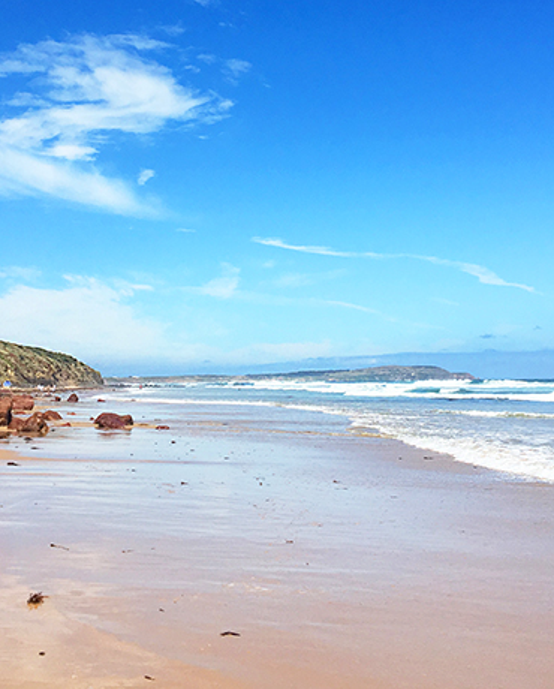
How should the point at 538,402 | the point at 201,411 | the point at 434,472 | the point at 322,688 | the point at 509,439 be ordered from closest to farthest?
the point at 322,688 < the point at 434,472 < the point at 509,439 < the point at 201,411 < the point at 538,402

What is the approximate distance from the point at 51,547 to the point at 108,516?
2175 mm

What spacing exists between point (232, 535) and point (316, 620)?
330 centimetres

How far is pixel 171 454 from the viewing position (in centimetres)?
1975

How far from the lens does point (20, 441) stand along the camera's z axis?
22.5 meters

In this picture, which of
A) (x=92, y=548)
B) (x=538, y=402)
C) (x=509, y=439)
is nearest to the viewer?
(x=92, y=548)

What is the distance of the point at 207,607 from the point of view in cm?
624

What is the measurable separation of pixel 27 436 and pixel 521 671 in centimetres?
2065

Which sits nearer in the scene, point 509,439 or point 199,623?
point 199,623

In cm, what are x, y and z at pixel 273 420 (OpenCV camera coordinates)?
(-21, 312, 3579)

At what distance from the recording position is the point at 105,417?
27961 millimetres

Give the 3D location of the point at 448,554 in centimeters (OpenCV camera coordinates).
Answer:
(168, 205, 866)

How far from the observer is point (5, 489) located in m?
12.5

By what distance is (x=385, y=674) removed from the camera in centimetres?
502

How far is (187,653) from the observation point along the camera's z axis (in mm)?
5144

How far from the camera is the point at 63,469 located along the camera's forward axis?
1575 centimetres

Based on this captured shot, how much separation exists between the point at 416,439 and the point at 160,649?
69.5 feet

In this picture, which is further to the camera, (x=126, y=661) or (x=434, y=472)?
(x=434, y=472)

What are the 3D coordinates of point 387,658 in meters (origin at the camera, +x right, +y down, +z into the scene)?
(0.65, 1.86, 5.31)

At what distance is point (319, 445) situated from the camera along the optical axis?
75.1 feet

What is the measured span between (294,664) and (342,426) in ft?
89.2

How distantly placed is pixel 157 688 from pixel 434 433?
81.0 ft

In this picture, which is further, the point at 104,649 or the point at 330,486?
the point at 330,486
